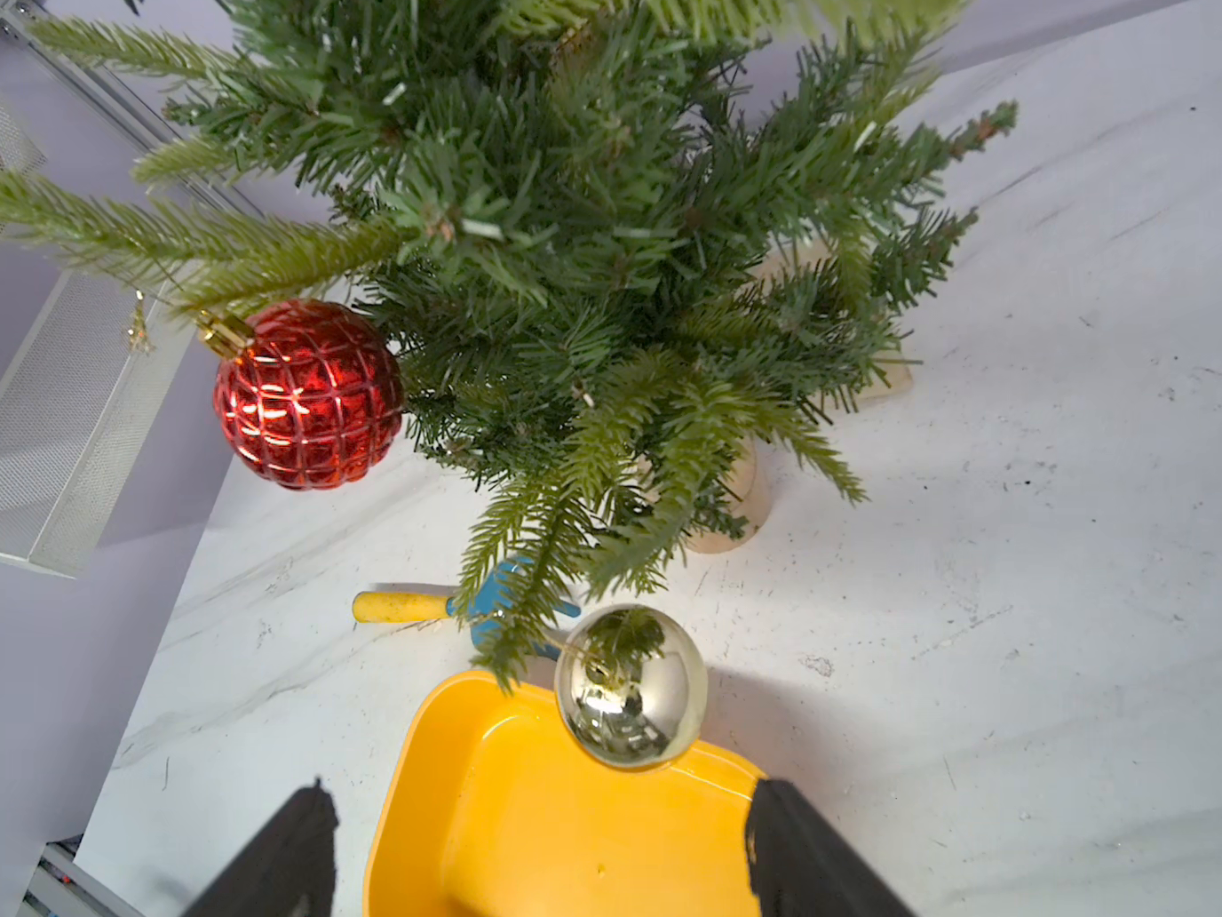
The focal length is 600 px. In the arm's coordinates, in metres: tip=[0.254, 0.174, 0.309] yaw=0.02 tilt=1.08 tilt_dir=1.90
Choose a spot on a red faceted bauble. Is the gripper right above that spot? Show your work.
Red faceted bauble: at (311, 389)
Where the gripper would land: (817, 848)
Error right in the image ≈ -0.074 m
Error up in the image ≈ 0.104 m
Image right, in the arm's axes = (cos(yaw), sin(yaw)) = (cos(0.02), sin(0.02)) = (1.000, 0.020)
Image up, in the arm's axes = (-sin(yaw), cos(yaw)) = (-0.020, 1.000)
Move = error right * image right + error up * image up = -0.074 * (1.000, 0.020) + 0.104 * (-0.020, 1.000) = (-0.076, 0.103) m
Goal = tip + move = (0.254, 0.174) + (-0.076, 0.103) = (0.178, 0.277) m
Distance to move = sqrt((-0.076)^2 + 0.103^2) = 0.128 m
Lined up (within 0.02 m)? 0.128 >= 0.02, so no
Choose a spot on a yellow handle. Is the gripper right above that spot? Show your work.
Yellow handle: at (394, 608)
Where the gripper would land: (817, 848)
Error right in the image ≈ -0.299 m
Error up in the image ≈ 0.166 m
Image right, in the arm's axes = (cos(yaw), sin(yaw)) = (cos(0.02), sin(0.02)) = (1.000, 0.020)
Image up, in the arm's axes = (-sin(yaw), cos(yaw)) = (-0.020, 1.000)
Move = error right * image right + error up * image up = -0.299 * (1.000, 0.020) + 0.166 * (-0.020, 1.000) = (-0.302, 0.160) m
Goal = tip + move = (0.254, 0.174) + (-0.302, 0.160) = (-0.048, 0.334) m
Distance to move = sqrt((-0.302)^2 + 0.160^2) = 0.342 m
Lined up (within 0.02 m)? 0.342 >= 0.02, so no
